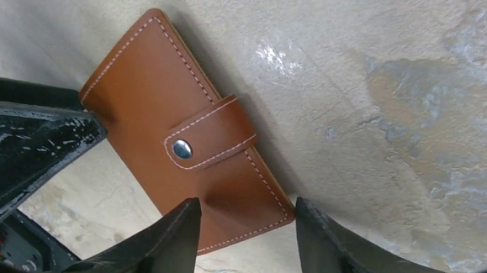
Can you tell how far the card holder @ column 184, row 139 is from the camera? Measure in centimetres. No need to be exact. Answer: The depth is 14 centimetres.
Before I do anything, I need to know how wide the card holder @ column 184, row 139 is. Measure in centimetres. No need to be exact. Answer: I'd put it at 10 centimetres.
